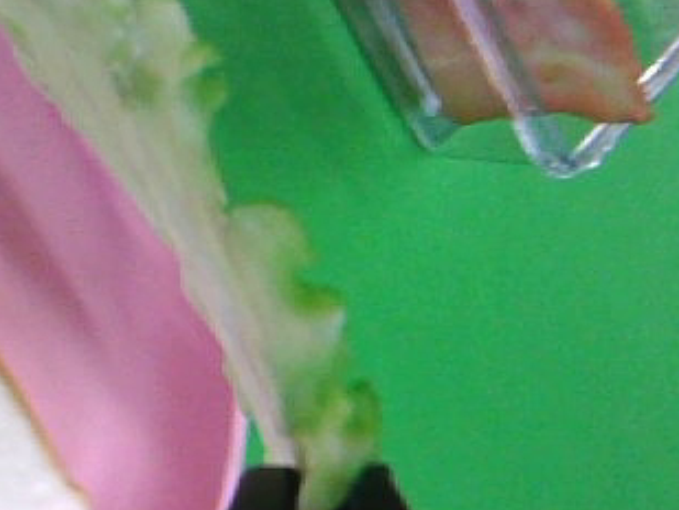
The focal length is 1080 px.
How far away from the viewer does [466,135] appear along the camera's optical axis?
272 millimetres

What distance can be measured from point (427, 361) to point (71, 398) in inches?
4.23

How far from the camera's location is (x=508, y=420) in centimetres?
31.2

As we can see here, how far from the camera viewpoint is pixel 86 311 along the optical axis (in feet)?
0.72

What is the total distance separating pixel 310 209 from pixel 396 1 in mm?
54

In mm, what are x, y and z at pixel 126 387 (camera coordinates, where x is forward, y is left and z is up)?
(223, 44, -28)

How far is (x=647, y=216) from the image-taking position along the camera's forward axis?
348 mm

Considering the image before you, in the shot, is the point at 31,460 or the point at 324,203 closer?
the point at 31,460

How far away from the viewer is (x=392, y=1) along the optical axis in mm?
259

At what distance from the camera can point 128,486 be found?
0.725 feet

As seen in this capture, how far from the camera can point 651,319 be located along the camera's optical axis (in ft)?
1.15

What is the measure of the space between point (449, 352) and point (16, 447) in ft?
0.44

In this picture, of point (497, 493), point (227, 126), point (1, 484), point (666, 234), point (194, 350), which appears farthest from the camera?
point (666, 234)

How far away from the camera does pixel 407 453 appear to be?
0.29m

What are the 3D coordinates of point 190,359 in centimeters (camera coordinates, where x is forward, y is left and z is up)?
(22.2, 3.1, -2.1)

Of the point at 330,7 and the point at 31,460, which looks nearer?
the point at 31,460

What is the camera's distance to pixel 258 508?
10.4 cm

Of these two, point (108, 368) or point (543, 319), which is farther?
point (543, 319)

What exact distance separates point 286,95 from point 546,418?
12.8cm

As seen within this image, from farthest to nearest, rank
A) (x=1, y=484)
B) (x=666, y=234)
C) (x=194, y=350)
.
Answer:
(x=666, y=234)
(x=194, y=350)
(x=1, y=484)

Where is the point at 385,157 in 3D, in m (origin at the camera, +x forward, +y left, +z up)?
(0.282, -0.012, 0.025)

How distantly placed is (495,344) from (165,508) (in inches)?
4.82

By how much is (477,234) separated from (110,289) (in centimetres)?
11.8
